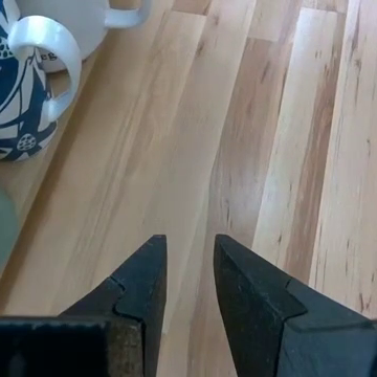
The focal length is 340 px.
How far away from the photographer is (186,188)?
278 millimetres

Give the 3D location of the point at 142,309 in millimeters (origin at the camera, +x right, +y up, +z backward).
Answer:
(-8, -22, -60)

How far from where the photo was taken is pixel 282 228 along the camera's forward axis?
265 millimetres

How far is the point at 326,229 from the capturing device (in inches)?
10.40

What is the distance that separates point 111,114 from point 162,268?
0.25 m

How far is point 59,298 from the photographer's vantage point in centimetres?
24.6

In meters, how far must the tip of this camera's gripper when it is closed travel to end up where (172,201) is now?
0.16

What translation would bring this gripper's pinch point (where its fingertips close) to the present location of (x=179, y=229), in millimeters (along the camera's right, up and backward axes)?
(-9, -12, -155)

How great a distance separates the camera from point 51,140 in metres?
0.24

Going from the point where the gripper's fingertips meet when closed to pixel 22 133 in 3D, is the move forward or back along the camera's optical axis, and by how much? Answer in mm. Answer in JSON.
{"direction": "forward", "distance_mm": 97}

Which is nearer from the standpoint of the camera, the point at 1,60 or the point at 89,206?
the point at 1,60

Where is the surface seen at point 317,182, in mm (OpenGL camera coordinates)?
(102, 4, -278)

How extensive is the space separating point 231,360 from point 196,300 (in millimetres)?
45

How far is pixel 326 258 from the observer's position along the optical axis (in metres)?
0.26

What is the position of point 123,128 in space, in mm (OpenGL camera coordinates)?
(-58, 53, -299)

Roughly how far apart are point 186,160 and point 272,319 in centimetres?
22.8

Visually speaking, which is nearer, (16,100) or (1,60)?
(1,60)

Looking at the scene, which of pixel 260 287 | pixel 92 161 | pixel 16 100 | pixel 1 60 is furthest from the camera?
pixel 92 161

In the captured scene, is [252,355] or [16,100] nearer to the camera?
[252,355]

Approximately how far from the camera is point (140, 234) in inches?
10.38

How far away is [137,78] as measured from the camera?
318mm

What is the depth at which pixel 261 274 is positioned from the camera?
0.08 meters

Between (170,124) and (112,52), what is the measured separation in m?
0.10

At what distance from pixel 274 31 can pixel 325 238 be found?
0.670 ft

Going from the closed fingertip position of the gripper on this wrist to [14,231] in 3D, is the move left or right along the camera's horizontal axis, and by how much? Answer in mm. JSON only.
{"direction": "left", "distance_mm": 119}

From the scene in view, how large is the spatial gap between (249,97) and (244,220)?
115 mm

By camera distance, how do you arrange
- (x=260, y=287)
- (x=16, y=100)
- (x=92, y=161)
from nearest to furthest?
1. (x=260, y=287)
2. (x=16, y=100)
3. (x=92, y=161)
